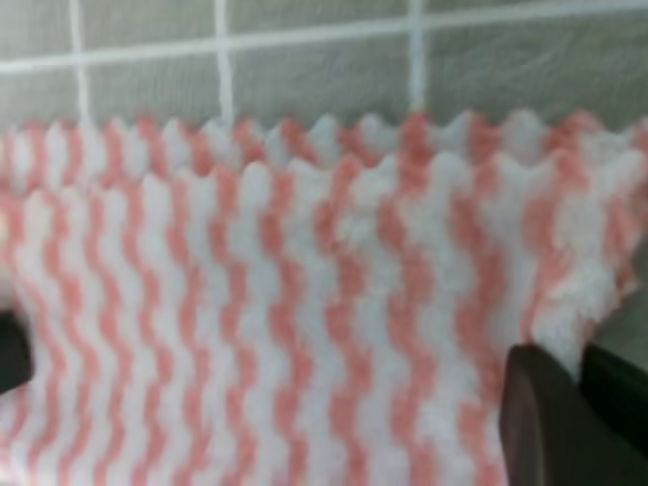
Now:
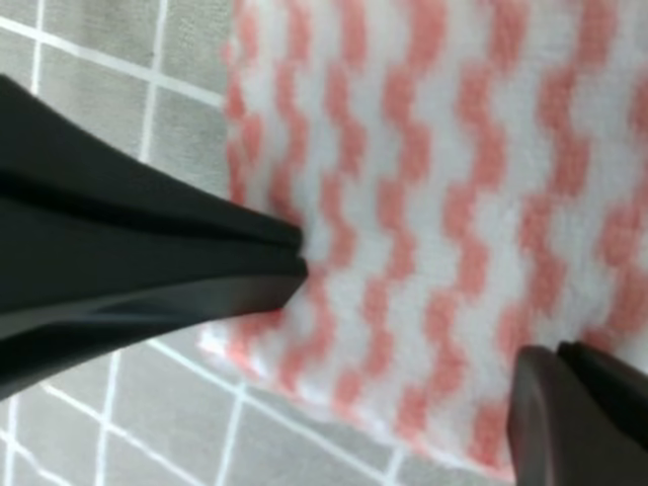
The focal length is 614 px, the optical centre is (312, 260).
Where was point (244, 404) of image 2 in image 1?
out of view
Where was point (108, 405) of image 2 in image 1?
out of view
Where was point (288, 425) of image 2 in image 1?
out of view
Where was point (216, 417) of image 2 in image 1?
out of view
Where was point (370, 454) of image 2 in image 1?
out of view
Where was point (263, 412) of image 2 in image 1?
out of view
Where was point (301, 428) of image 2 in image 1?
out of view
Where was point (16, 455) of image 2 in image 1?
out of view
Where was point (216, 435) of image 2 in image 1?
out of view
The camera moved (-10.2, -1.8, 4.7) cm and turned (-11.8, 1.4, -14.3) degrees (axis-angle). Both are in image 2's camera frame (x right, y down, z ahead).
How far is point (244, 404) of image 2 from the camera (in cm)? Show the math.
Match in image 1: out of view, so can't triangulate
Estimated depth ~ 18.0 cm
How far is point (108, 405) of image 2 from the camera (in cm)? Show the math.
Match in image 1: out of view, so can't triangulate
Estimated depth ~ 21.0 cm
